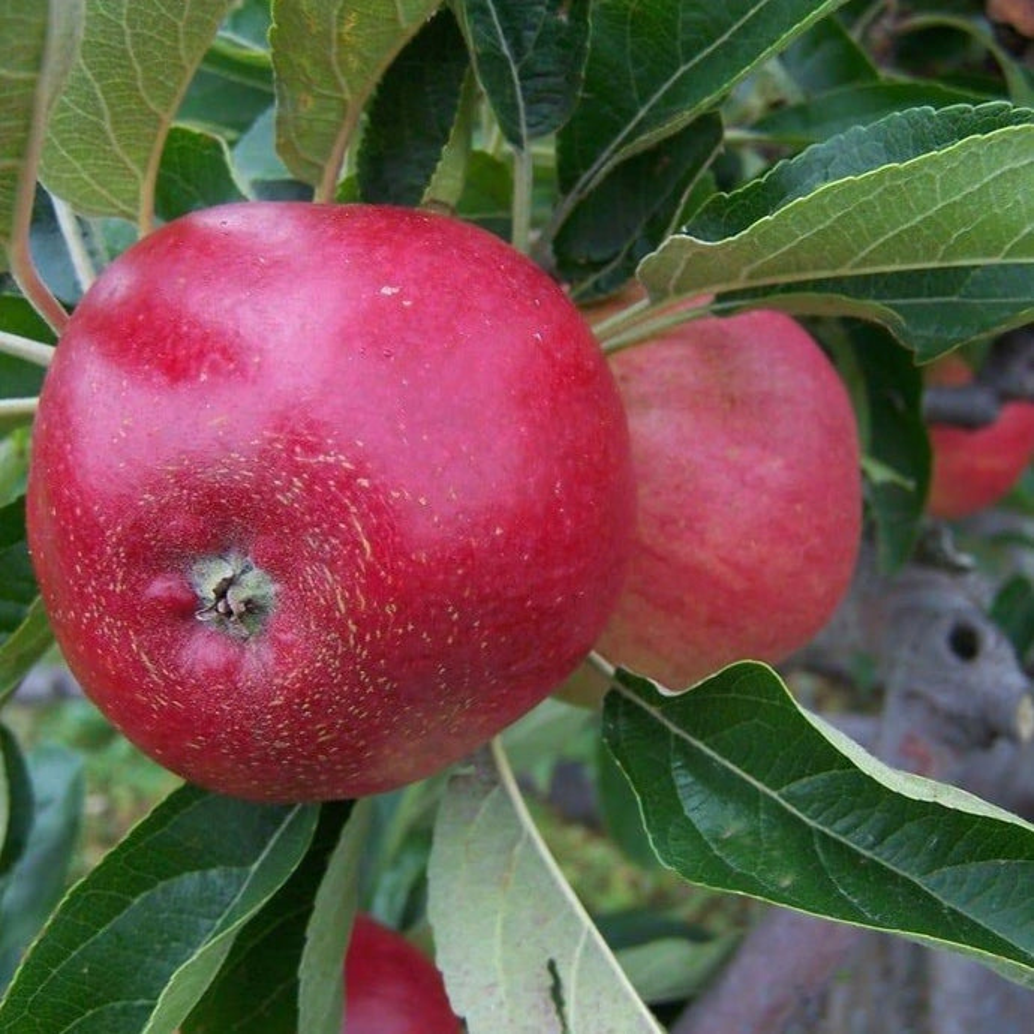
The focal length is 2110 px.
Query: Please report the distance between the lens and the leaf stem seen at (643, 324). [inches] Round it. Number only.
Result: 12
Query: how far away is the green leaf seen at (892, 441) from the camera in this shot
[inches] Round it. Number only.
Result: 16
Query: camera distance: the apple seen at (324, 495) less than pixel (672, 80)?
Result: Yes
Query: What's the range from the camera to the apple calyx seen at (233, 594), in inches? Round it. Number only.
Result: 10
Query: Find the depth of pixel (516, 830). [inches] Round it. Number only.
Result: 13
Query: Find the distance between pixel (838, 784) and the camera. [inches] Round it. Number only.
Result: 11
Query: Compute the depth of pixel (487, 585) in camera coordinates. [inches] Round it. Number only.
Result: 10
